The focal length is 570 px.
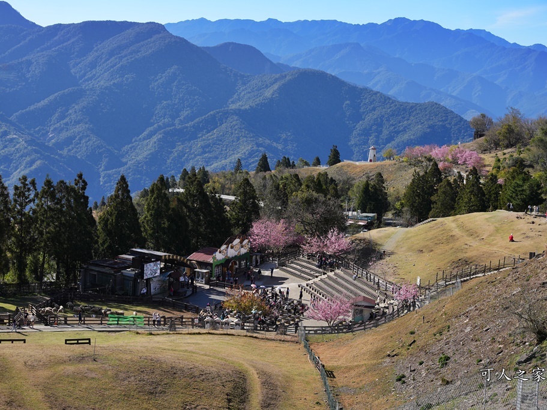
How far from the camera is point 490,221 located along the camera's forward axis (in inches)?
2515

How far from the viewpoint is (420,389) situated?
25.8 m

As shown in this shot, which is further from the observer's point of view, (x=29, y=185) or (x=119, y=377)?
(x=29, y=185)

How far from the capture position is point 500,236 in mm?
58990

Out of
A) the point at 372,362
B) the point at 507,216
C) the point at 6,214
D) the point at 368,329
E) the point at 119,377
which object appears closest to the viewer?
the point at 119,377

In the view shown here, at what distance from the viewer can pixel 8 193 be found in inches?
2212

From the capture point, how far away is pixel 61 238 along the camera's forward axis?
189 ft

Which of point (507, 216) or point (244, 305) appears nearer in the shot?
point (244, 305)

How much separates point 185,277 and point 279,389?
113ft

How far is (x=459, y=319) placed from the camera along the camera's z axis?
105ft

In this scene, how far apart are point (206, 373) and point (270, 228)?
1823 inches

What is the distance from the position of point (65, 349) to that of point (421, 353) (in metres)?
18.8

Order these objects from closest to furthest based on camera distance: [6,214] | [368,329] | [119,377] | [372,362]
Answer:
[119,377] < [372,362] < [368,329] < [6,214]

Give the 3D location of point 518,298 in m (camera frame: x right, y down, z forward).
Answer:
(12.66, 4.81, 29.45)

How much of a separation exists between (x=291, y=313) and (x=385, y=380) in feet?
70.2

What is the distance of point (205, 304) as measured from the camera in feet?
178

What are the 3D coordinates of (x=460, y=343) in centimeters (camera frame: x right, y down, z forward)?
(943, 701, 2874)

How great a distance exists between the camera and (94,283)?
179ft

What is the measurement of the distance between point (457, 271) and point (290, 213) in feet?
101

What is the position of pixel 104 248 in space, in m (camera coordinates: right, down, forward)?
(-18.85, 4.83, 62.88)

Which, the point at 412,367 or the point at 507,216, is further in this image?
the point at 507,216

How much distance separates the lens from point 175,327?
4185 cm

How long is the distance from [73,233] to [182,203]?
15881mm
